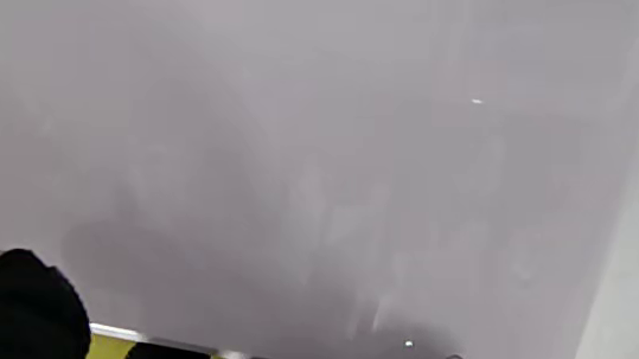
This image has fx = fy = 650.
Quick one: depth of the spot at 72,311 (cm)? 8.8
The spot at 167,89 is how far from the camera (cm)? 13.3
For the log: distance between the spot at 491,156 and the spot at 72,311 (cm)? 9.7
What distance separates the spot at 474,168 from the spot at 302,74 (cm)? 4.3
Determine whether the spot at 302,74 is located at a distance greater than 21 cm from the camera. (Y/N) N
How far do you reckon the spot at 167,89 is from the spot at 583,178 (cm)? 9.4
